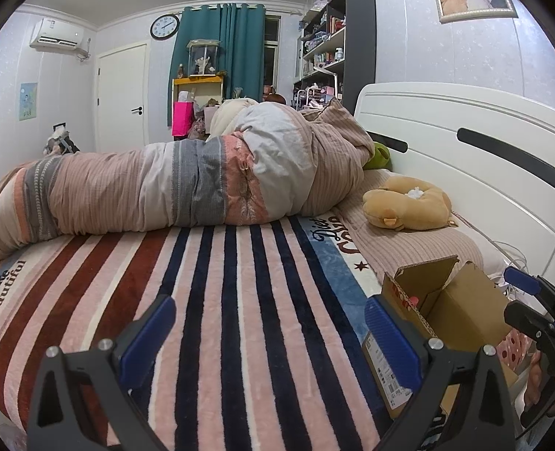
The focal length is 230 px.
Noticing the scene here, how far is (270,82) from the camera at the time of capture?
2.587 metres

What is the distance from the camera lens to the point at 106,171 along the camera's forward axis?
0.482 m

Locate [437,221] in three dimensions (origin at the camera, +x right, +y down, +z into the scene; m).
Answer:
(0.453, -0.013, 0.521)

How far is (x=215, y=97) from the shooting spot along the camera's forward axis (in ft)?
7.861

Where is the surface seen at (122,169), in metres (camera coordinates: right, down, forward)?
(-0.422, -0.156, 0.498)

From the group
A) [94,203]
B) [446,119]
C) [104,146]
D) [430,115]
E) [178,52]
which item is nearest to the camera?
[94,203]

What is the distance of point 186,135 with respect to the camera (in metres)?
2.353

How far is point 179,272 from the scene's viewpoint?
47.1 cm

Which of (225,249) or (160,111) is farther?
(160,111)

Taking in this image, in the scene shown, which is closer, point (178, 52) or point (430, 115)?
point (430, 115)

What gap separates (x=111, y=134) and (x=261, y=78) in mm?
2228

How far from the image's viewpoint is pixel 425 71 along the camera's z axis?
812 millimetres

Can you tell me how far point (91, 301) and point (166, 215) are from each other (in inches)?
12.29

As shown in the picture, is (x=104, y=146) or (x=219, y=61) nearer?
(x=219, y=61)

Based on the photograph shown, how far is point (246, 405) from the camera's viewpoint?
0.233 metres

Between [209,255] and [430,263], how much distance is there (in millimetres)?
475

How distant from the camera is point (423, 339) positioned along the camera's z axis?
6.7cm

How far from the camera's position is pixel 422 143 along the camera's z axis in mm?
803

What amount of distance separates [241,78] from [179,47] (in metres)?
0.946

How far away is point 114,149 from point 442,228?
3.622 m

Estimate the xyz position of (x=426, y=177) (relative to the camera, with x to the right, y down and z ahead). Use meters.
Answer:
(0.633, -0.204, 0.789)

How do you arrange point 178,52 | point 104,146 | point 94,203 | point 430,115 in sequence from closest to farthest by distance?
point 94,203
point 430,115
point 178,52
point 104,146

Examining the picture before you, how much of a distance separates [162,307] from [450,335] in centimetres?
41.0
